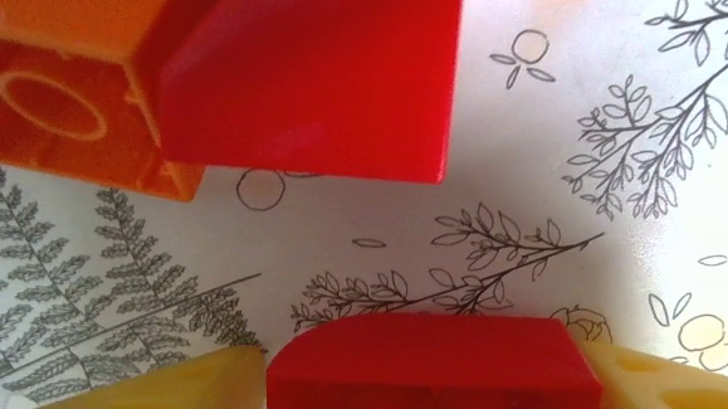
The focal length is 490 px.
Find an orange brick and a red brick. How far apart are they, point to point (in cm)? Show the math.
Orange brick: pixel (76, 23), depth ~ 5.4 cm
Red brick: pixel (434, 380), depth ~ 6.8 cm
Offset in the image plane ~ 6.1 cm
Depth offset = 6.8 - 5.4 = 1.4 cm
Total distance = sqrt(offset in the image plane**2 + depth offset**2) = sqrt(6.1**2 + 1.4**2) = 6.3 cm
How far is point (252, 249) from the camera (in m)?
0.089
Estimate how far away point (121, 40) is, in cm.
5.3
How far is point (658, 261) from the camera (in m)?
0.090
